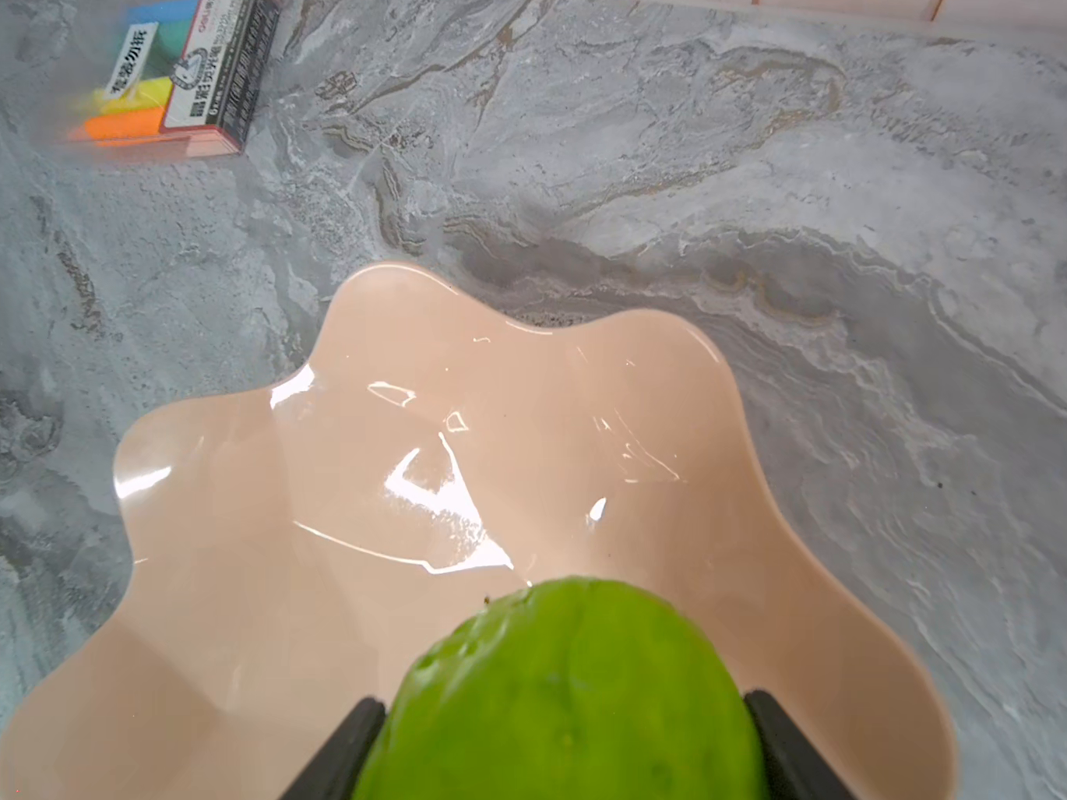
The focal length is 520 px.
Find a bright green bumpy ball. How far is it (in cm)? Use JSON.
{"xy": [561, 774], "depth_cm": 6.5}
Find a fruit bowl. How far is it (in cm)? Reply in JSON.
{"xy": [473, 452], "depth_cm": 19.1}
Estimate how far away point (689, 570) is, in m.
0.157
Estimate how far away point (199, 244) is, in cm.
28.0
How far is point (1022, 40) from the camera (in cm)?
20.3
